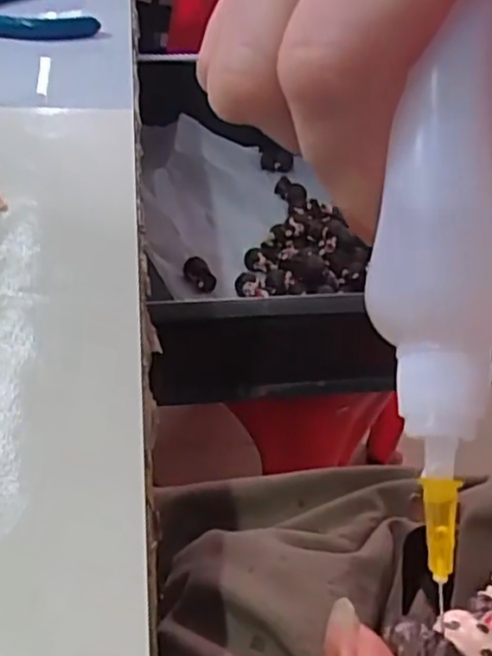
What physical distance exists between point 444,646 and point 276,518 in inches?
11.22

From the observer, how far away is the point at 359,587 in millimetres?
278

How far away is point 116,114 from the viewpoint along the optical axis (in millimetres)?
338

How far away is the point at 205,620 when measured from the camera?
287 mm

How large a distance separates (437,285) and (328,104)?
0.036 meters

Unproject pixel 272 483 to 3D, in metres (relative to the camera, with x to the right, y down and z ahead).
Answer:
(0.016, 0.092, 0.400)

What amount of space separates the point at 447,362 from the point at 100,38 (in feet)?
1.114

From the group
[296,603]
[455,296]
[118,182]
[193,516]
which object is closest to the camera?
[455,296]

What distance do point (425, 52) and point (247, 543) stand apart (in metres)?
0.243

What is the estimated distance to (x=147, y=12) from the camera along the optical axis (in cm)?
194.5

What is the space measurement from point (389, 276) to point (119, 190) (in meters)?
0.207

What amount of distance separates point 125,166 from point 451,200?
22.4 centimetres

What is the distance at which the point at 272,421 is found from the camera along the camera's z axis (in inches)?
27.26

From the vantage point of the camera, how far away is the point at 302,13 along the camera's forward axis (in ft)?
0.388

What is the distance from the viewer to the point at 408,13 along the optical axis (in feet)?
0.373

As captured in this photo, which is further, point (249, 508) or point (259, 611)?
point (249, 508)

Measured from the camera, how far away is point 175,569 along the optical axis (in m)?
0.344

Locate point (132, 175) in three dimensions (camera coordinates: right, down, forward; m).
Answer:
(-0.052, -0.070, 0.313)

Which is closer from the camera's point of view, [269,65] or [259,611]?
[269,65]

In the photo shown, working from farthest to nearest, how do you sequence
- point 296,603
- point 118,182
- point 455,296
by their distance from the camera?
point 118,182, point 296,603, point 455,296

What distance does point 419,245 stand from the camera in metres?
0.118

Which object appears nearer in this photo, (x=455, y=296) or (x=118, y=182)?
(x=455, y=296)

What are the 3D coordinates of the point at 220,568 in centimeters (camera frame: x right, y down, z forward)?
(-1.2, 10.8, 29.9)
